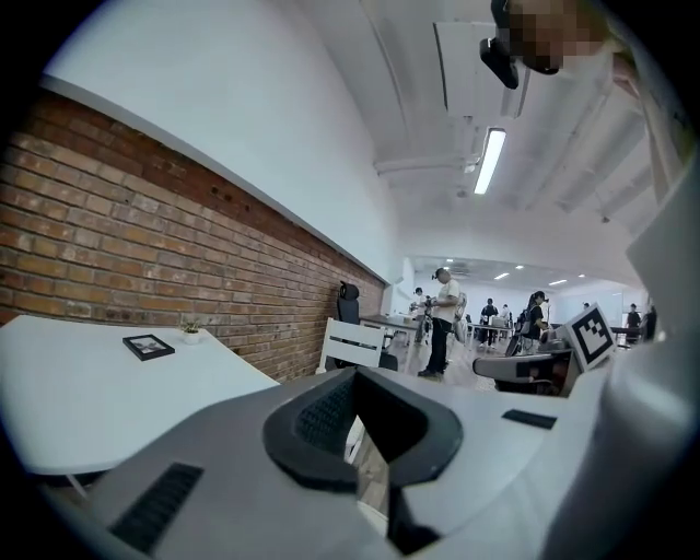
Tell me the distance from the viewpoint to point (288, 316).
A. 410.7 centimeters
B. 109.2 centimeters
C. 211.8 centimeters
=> B
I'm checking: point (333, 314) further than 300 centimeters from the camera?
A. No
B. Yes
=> A
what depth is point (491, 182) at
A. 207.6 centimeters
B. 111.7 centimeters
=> A
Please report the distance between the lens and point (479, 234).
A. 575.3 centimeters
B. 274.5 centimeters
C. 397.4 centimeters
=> B
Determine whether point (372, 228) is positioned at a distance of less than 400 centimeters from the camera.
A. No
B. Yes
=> B
